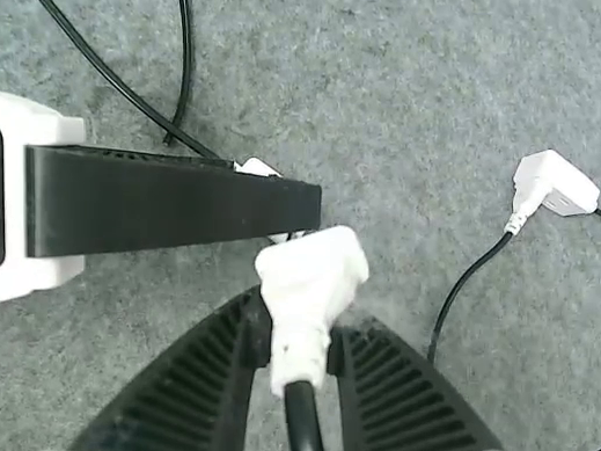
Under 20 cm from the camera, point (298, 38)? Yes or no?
no
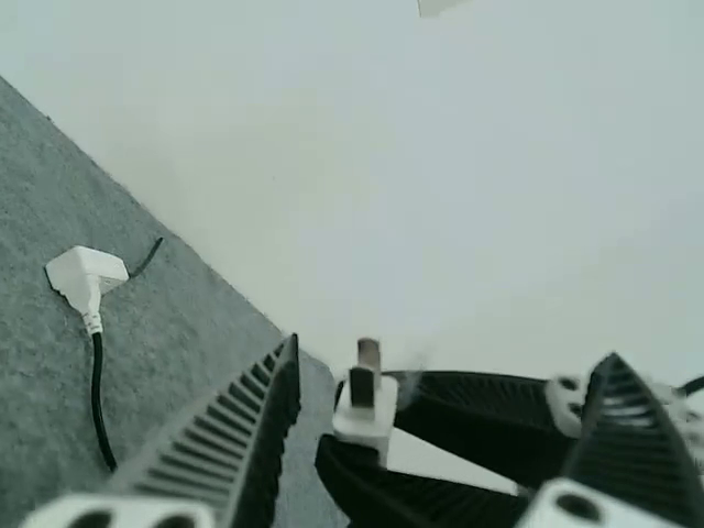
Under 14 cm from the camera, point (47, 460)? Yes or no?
no
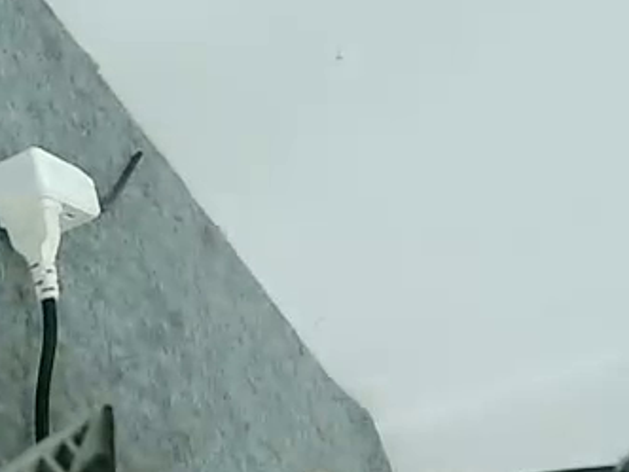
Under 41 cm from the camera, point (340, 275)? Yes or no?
no
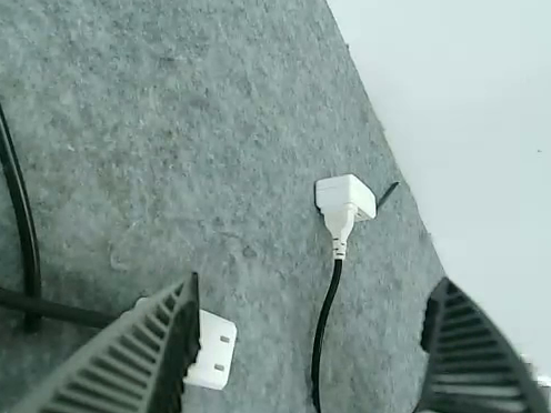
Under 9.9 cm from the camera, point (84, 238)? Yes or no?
no
